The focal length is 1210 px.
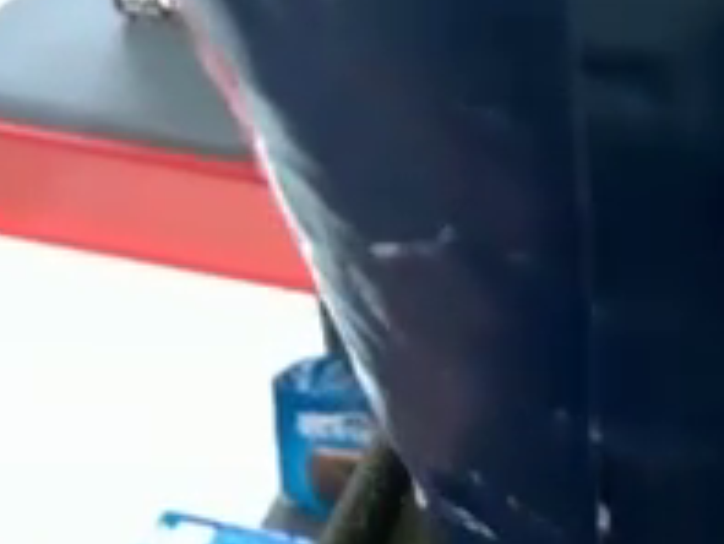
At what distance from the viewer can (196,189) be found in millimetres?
431

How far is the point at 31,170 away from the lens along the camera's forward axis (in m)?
0.455

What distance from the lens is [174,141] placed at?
43.3 centimetres

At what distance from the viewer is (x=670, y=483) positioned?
0.171 ft

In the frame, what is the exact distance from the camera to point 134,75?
46.4 cm
